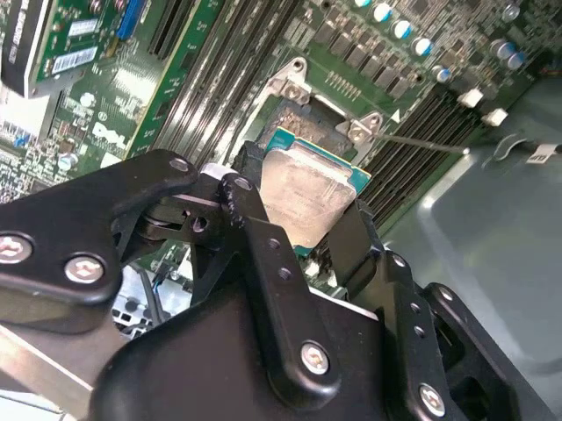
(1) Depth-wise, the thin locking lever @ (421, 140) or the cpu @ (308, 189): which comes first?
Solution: The cpu
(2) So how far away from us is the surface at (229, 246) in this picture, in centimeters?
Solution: 9.3 centimeters
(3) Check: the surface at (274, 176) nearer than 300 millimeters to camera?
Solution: Yes
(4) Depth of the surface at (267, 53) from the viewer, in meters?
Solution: 0.188 meters
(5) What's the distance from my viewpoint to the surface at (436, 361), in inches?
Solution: 3.1 inches
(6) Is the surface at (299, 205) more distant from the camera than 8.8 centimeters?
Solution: Yes
